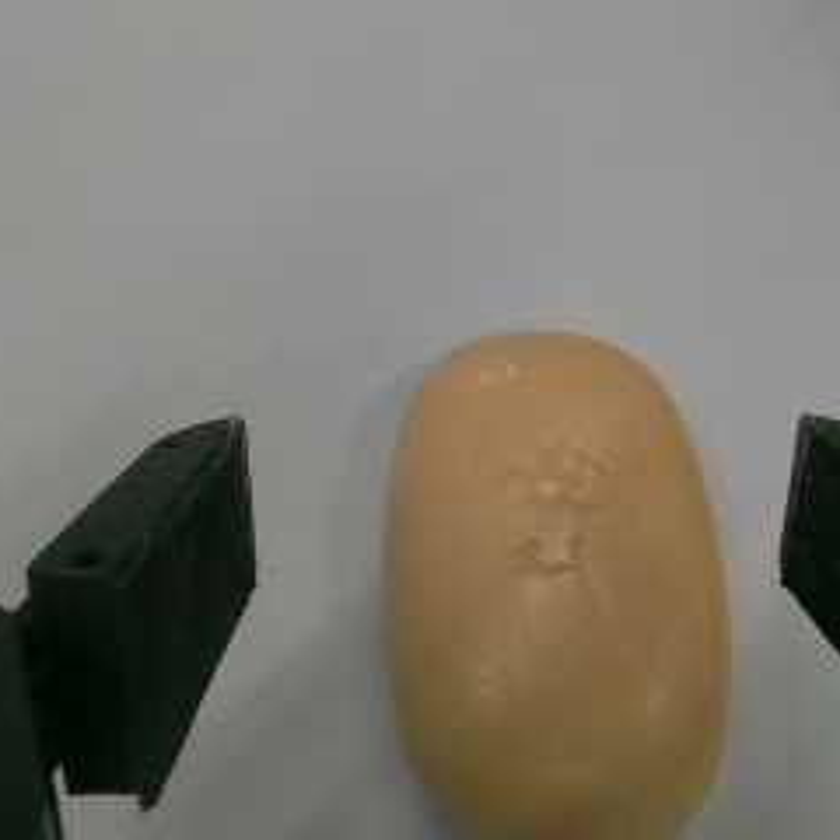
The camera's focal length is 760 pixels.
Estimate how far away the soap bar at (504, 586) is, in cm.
12.7
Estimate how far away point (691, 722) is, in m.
0.12
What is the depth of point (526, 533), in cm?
12.5
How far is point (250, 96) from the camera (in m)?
0.21
